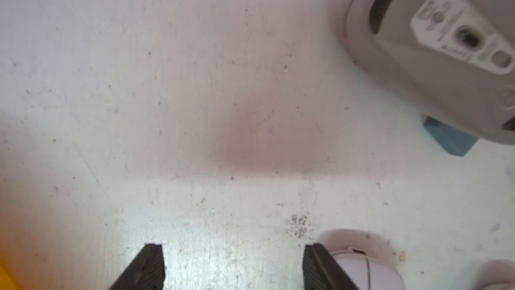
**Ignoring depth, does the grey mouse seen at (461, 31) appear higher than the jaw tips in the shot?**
yep

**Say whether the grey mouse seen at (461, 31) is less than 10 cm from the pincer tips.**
nope

